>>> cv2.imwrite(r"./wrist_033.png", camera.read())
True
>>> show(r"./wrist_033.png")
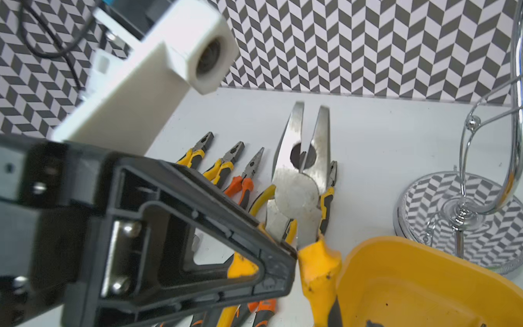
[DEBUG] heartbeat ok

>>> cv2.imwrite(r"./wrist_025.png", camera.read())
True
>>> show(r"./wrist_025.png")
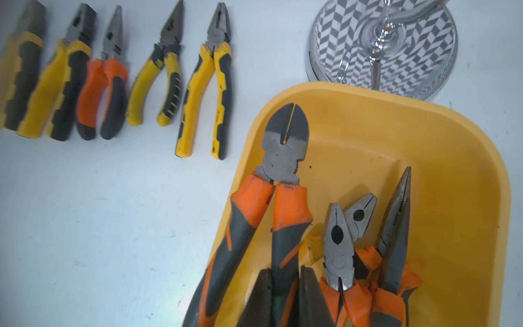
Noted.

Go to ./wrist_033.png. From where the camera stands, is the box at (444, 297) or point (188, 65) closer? point (188, 65)
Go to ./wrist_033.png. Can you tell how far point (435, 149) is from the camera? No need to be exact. ~16 inches
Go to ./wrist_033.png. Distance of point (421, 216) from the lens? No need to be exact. ~12 inches
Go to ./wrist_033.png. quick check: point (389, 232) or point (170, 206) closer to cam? point (170, 206)
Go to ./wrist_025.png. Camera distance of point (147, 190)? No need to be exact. ~8 inches
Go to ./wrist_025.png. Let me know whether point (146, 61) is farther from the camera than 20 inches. no
